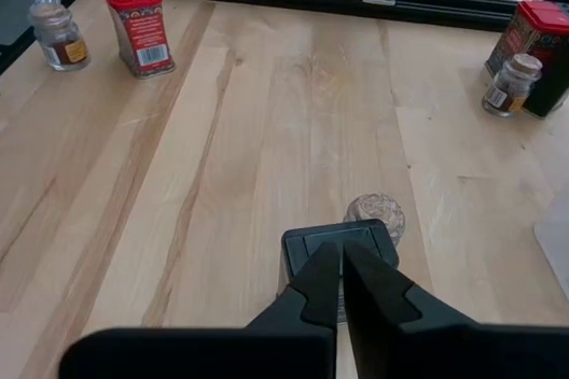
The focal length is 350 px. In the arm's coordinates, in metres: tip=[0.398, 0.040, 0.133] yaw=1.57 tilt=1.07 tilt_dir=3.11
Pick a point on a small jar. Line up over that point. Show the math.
Small jar: at (509, 92)
Where the gripper would land: (308, 371)
Error right in the image ≈ 0.220 m
Error up in the image ≈ 0.278 m
Image right, in the arm's axes = (cos(yaw), sin(yaw)) = (cos(1.57), sin(1.57)) = (0.001, 1.000)
Image up, in the arm's axes = (-sin(yaw), cos(yaw)) = (-1.000, 0.001)
Move = error right × image right + error up × image up = 0.220 × (0.001, 1.000) + 0.278 × (-1.000, 0.001) = (-0.278, 0.220) m
New position = tip + move = (0.398, 0.040) + (-0.278, 0.220) = (0.120, 0.260) m
Distance to move = √((-0.278)² + 0.220²) = 0.355 m
Already lined up (within 0.02 m)? 0.355 ≥ 0.02, so no
